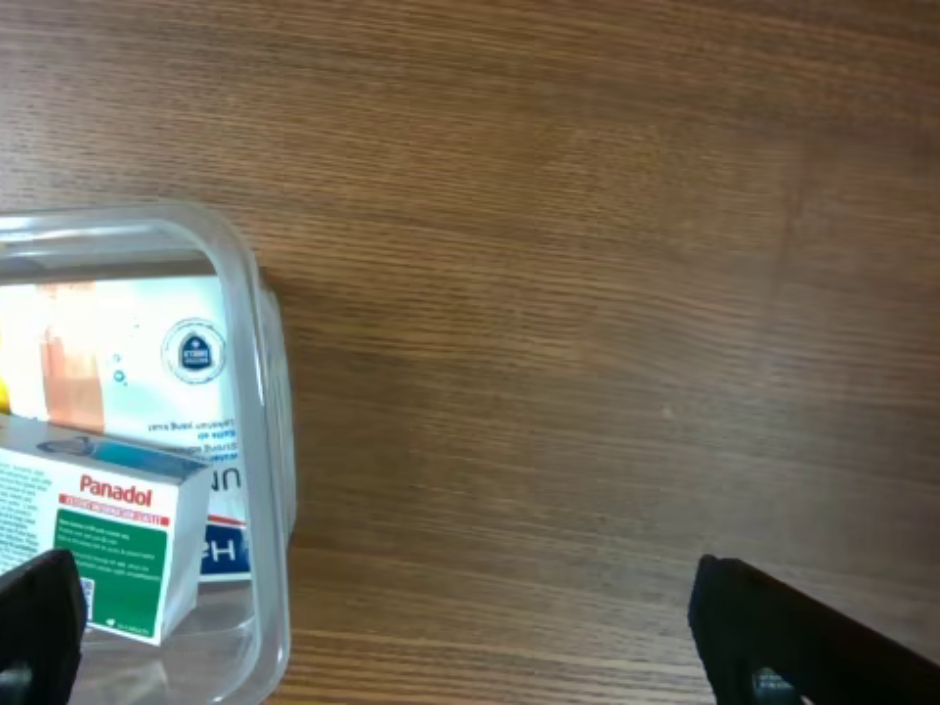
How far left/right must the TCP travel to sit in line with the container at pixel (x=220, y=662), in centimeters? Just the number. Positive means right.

-5.1

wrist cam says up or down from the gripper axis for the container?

down

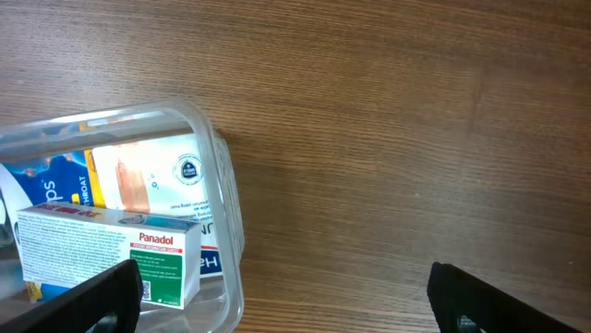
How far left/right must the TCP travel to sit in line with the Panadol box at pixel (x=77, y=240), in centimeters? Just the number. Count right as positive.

-13.7

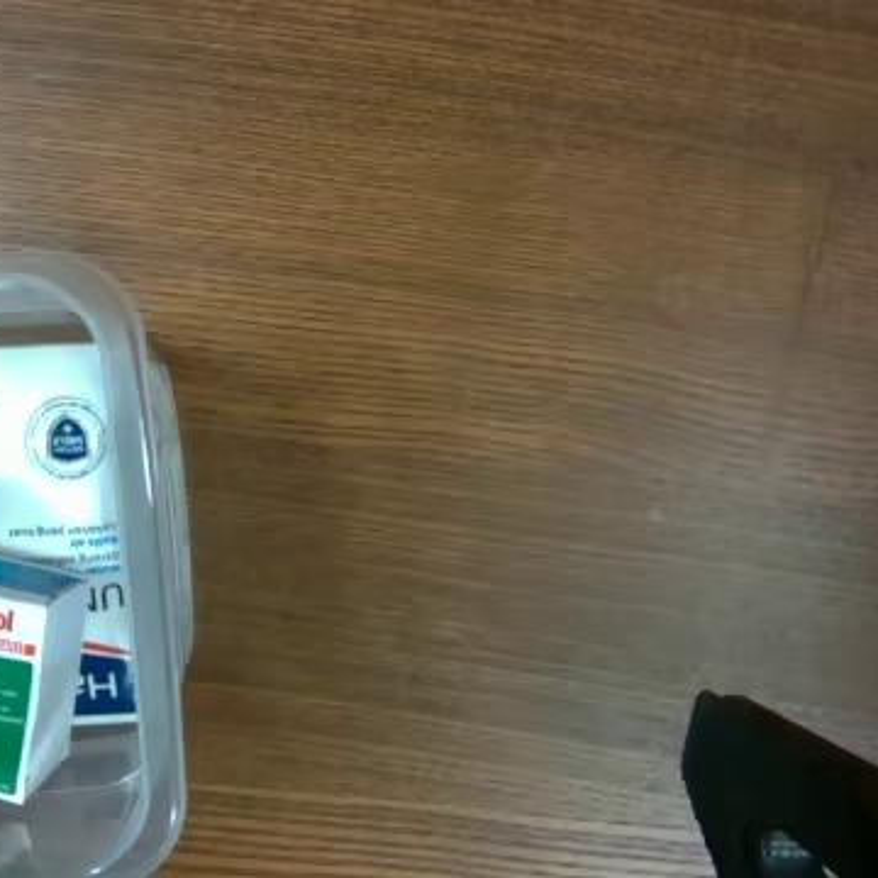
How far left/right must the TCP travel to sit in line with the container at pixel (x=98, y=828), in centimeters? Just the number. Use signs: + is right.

-5.1

